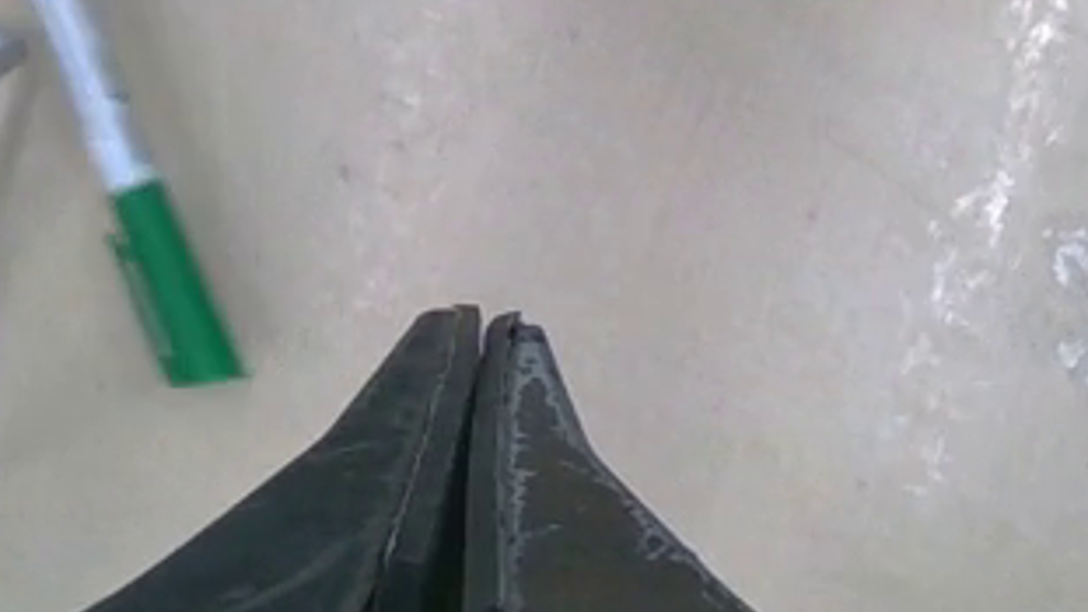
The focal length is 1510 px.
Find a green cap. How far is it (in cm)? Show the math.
Position in the image: (190, 340)
Edge pixels: (127, 194), (208, 384)
Size in the image = sqrt((208 - 127)^2 + (384 - 194)^2) = 207 px
Real size ≈ 4.2 cm
Distance from the camera = focal length * real size / size in the image = 1510 * 4.2 / 207 = 30.6 cm
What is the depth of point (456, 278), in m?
0.313
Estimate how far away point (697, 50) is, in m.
0.323
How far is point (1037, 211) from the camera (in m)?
0.324
